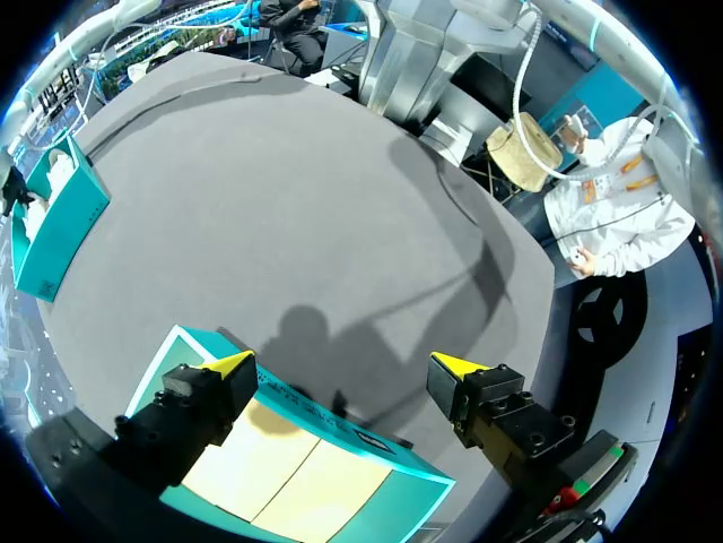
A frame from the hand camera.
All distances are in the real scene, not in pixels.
<question>How far does pixel (x=376, y=154) sit from pixel (x=486, y=296)? Answer in a sentence.</question>
<answer>The distance is about 15.2 in.</answer>
<question>How far does pixel (x=397, y=307) sit from pixel (x=303, y=284)? Answer in a sentence.</question>
<answer>The distance is about 6.2 in.</answer>
<question>How far does pixel (x=436, y=127) sit from pixel (x=224, y=276)? Answer in a sentence.</question>
<answer>The distance is about 42.0 in.</answer>
<question>Need depth of pixel (x=376, y=154) from the camera. Answer in a sentence.</question>
<answer>It's about 18.9 in away.</answer>
